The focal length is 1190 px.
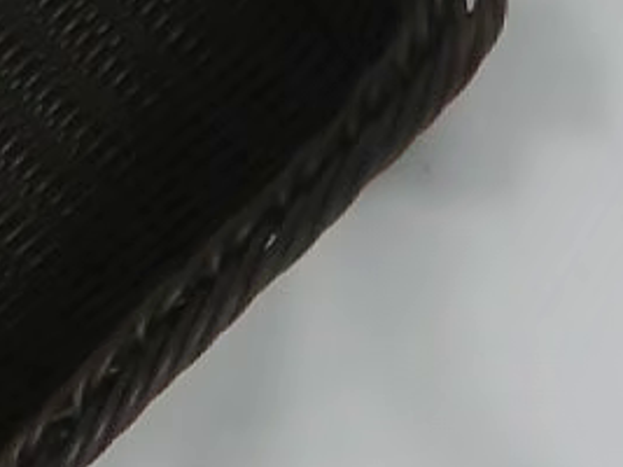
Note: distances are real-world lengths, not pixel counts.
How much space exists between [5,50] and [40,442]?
0.478 feet

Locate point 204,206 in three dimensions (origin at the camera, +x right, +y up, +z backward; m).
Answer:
(-0.031, 0.008, -0.344)

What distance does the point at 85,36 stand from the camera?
1.194 feet

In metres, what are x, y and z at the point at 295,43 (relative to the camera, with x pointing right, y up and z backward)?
(-0.005, 0.054, -0.345)

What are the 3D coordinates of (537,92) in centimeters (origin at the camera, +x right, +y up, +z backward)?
(6.3, 3.9, -33.1)

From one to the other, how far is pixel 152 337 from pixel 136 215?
86mm

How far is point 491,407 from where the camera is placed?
32.6 centimetres

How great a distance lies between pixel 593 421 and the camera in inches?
12.50

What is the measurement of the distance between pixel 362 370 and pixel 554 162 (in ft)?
0.260

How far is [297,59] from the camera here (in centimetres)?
34.4

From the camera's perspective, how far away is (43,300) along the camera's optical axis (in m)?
0.358

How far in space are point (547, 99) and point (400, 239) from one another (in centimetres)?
5.6

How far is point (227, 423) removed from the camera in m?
0.347

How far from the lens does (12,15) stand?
1.219 ft

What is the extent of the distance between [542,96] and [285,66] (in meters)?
0.073

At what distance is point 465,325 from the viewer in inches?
12.98

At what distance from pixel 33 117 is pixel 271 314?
0.094 meters

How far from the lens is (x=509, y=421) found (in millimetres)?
324
